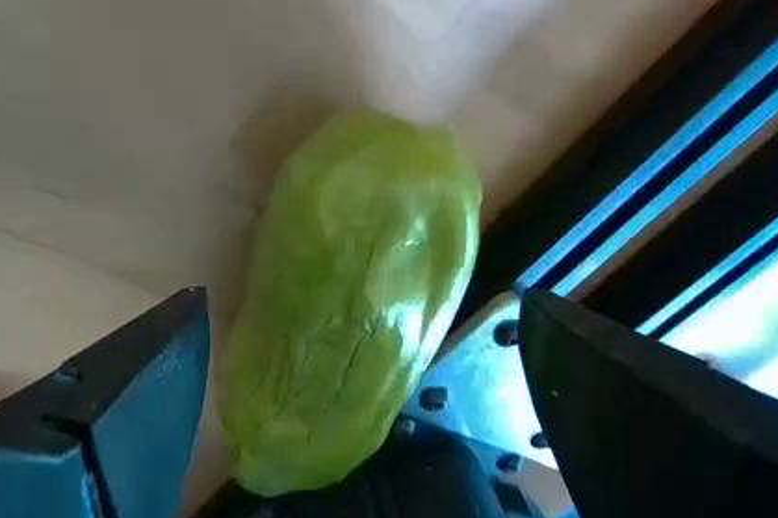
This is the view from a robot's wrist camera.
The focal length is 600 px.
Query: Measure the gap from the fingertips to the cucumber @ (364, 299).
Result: 5 mm
